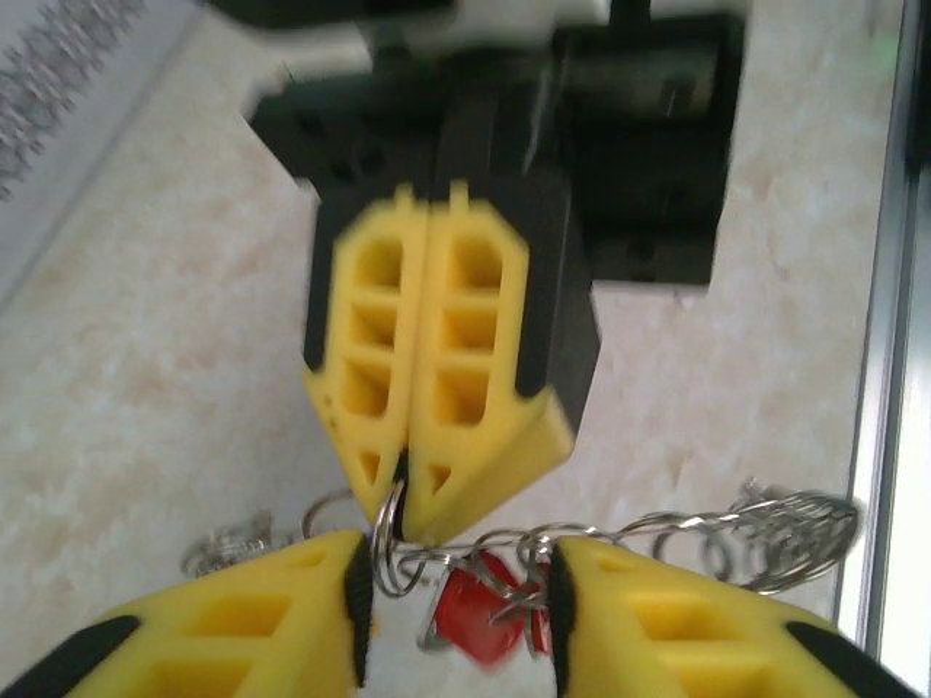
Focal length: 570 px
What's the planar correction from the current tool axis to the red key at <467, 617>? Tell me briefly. The offset is 2mm to the right and 26mm down.
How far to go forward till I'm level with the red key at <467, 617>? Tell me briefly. Close to 11mm.
